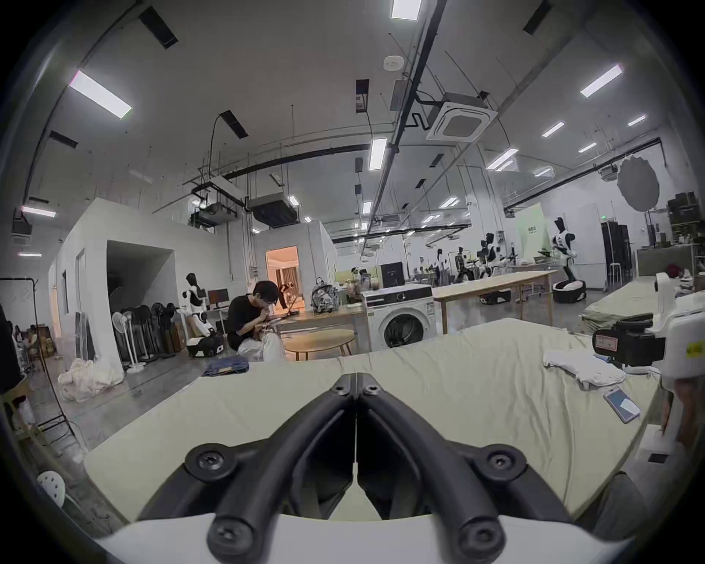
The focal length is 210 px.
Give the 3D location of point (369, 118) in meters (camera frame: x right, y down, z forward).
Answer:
(0.458, -4.519, 4.610)

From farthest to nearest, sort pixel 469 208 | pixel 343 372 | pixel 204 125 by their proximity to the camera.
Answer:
pixel 469 208
pixel 204 125
pixel 343 372

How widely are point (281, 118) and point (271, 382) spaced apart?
5852mm

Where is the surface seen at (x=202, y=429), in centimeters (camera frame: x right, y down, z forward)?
(-50.3, 49.3, 46.4)

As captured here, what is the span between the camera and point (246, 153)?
5001mm

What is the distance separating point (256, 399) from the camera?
708mm

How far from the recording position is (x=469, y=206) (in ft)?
21.055

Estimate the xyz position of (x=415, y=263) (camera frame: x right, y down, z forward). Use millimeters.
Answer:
(2569, -790, 8332)

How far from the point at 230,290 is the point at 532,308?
25.647ft

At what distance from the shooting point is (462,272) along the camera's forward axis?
668.6 cm

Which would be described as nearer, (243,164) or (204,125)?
(204,125)

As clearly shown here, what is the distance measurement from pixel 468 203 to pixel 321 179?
5773 mm

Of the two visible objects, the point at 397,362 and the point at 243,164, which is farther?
the point at 243,164

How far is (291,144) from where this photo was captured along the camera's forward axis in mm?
5028

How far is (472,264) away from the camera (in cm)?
645.5

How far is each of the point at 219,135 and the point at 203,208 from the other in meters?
2.118

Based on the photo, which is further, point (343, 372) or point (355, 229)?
point (355, 229)

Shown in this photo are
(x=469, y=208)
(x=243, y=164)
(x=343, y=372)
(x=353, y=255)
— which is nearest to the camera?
(x=343, y=372)

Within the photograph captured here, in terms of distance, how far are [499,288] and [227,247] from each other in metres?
7.006

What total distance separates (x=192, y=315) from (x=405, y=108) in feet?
17.130

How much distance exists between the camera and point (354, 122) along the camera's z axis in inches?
184.86

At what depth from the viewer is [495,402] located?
18.58 inches

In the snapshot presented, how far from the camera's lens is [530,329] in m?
0.884
